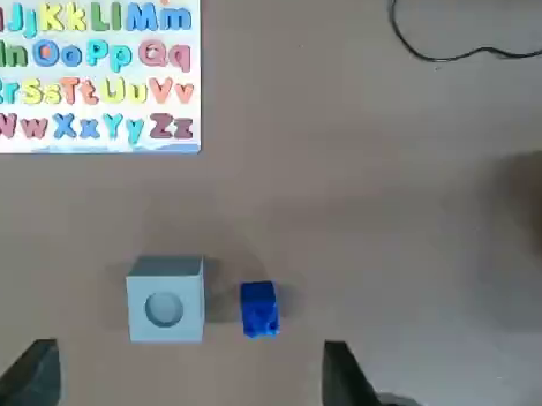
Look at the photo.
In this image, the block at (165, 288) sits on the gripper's left.
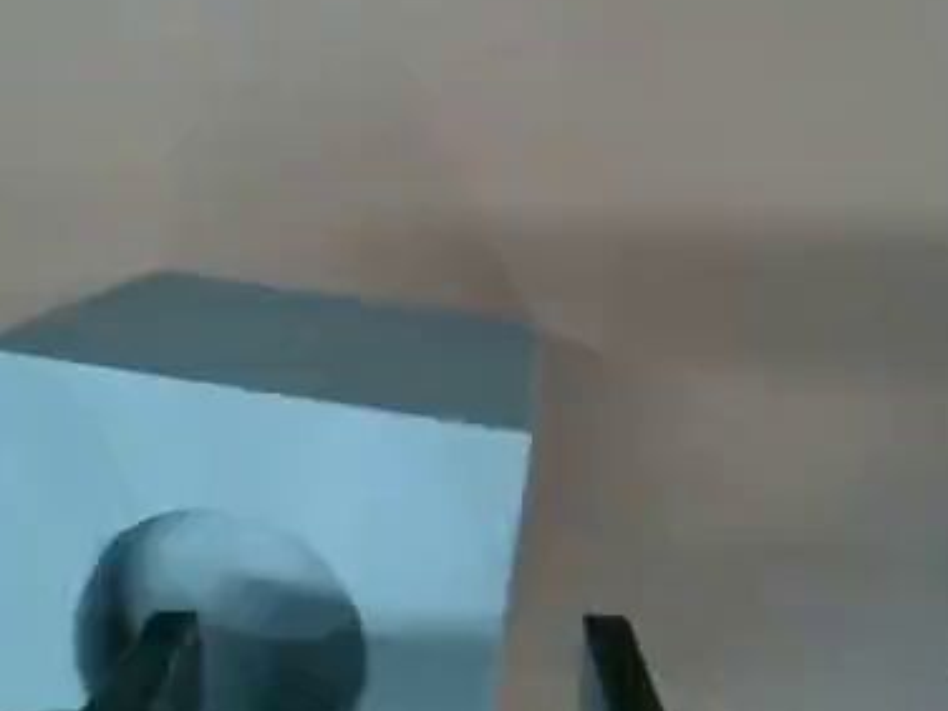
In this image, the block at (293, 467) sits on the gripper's left.
